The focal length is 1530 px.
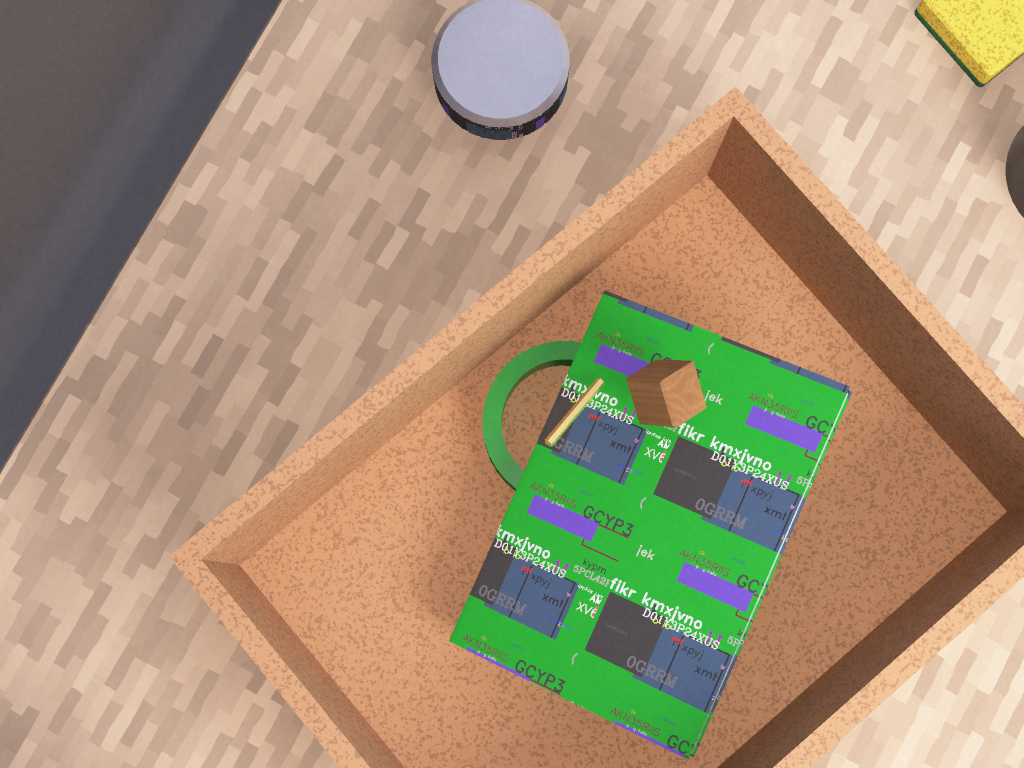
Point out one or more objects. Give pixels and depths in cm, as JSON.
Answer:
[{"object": "book", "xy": [650, 527], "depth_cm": 86.6}, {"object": "cube", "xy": [666, 392], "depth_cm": 83.2}]

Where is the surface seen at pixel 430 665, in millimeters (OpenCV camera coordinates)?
(-49, 168, 918)

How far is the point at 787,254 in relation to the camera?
3.078 feet

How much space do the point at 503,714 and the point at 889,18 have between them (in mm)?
500

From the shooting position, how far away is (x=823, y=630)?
92.1 cm

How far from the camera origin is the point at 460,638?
88.6 centimetres

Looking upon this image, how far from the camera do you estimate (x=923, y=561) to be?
92.7 cm

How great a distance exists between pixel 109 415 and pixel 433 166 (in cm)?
25.3

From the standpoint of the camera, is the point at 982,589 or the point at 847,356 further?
the point at 847,356

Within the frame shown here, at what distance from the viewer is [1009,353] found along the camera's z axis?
94.8 cm

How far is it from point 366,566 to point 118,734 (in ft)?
0.58

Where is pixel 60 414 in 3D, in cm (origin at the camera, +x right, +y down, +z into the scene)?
(-27.8, 1.9, 94.3)

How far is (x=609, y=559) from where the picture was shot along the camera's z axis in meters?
0.87

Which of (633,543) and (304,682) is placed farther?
(633,543)

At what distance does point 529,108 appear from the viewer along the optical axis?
935mm

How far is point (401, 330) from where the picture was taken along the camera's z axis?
3.119 feet

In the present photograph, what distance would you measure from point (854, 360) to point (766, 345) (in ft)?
0.18

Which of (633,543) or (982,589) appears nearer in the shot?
(982,589)
